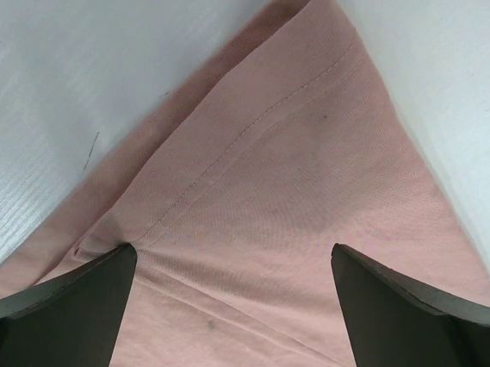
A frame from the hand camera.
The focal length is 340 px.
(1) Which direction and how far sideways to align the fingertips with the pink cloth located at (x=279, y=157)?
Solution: 2.2cm right or so.
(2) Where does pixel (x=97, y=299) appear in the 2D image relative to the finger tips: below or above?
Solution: In the 2D image, pixel (x=97, y=299) is below the finger tips.
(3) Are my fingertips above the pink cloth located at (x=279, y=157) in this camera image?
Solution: No.
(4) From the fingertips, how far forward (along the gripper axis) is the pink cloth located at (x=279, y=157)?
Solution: Approx. 2.1cm.
